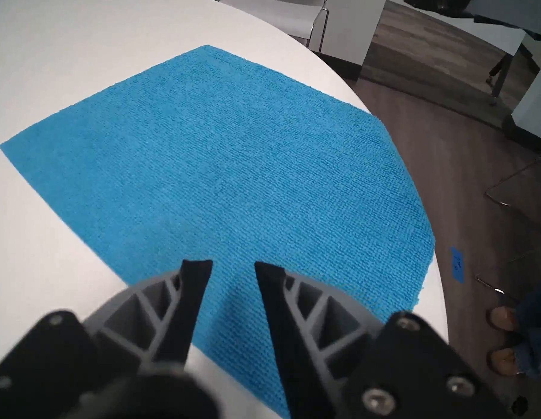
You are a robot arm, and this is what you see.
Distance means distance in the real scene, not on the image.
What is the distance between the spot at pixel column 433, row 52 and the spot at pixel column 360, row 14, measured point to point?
129.3 cm or so.
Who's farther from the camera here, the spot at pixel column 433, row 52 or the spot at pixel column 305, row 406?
The spot at pixel column 433, row 52 sits farther back.
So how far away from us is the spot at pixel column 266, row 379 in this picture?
Approximately 12.5 cm.
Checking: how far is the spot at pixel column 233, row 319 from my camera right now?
About 13.7 cm.
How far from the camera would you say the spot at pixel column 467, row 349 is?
91.3 cm, roughly.
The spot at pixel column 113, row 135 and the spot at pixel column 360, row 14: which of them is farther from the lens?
That's the spot at pixel column 360, row 14.
